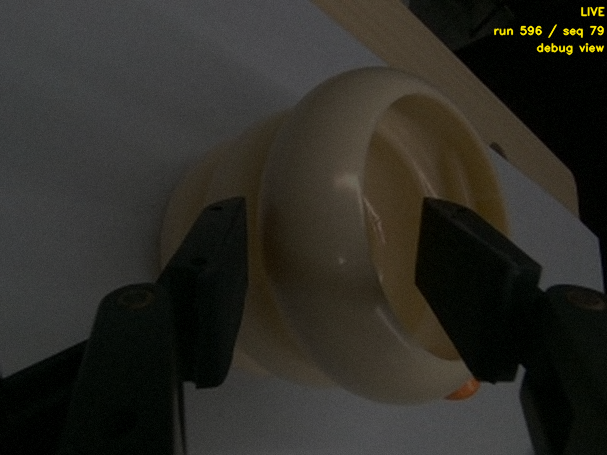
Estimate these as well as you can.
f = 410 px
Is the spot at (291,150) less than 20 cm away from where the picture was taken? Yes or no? yes
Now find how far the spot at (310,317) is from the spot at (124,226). 10.0 cm
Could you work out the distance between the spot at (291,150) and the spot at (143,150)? 9.3 cm
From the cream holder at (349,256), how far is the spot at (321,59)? 19.2 cm
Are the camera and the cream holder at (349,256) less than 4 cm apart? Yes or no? no
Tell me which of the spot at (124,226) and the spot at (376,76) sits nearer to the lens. the spot at (376,76)
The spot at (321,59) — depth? 24.7 cm
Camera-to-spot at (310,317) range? 9.2 cm
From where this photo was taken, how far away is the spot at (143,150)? 16.9 cm
